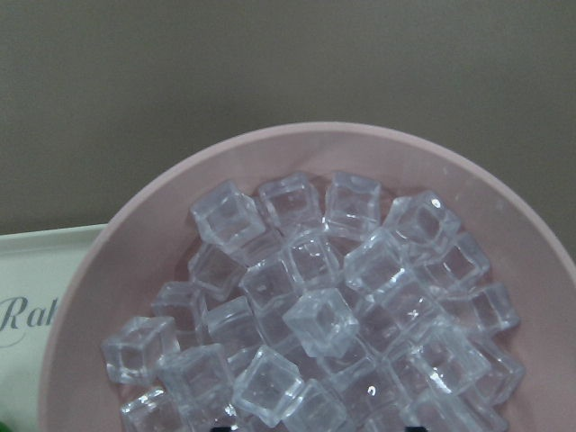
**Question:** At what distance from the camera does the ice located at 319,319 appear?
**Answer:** 7 in

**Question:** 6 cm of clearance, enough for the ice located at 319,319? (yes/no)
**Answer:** Yes

